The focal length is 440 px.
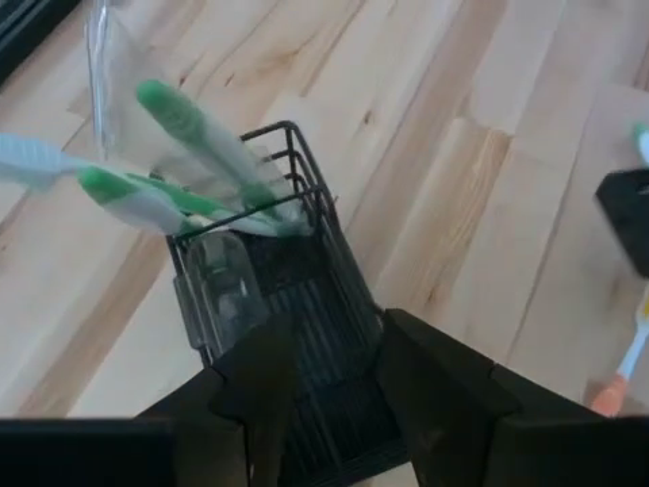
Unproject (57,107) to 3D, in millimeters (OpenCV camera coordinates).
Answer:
(-220, -112, 349)

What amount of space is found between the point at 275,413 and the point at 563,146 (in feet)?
1.04

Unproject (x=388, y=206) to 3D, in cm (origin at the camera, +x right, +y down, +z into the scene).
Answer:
(4.4, -2.6, 30.4)

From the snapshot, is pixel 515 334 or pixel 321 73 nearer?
pixel 515 334

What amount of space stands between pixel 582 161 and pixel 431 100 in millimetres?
114

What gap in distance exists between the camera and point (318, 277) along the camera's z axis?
0.27m

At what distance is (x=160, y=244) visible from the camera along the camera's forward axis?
0.30 metres

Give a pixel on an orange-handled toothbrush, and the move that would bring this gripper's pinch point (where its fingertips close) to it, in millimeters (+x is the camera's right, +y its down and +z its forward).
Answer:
(634, 344), offset (178, 39, 154)

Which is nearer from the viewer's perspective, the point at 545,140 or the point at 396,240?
the point at 396,240

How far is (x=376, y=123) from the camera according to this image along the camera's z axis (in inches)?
13.09

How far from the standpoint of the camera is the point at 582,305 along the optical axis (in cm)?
27.4

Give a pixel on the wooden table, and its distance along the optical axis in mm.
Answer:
(515, 149), 320 mm

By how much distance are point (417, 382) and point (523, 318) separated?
215 millimetres

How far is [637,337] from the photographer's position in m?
0.27

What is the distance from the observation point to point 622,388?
10.00 inches

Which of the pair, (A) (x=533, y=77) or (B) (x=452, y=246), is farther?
(A) (x=533, y=77)

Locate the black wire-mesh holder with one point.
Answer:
[277, 276]

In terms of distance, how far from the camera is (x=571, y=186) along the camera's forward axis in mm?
307

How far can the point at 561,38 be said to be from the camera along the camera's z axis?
0.36 metres

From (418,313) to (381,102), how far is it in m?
0.17
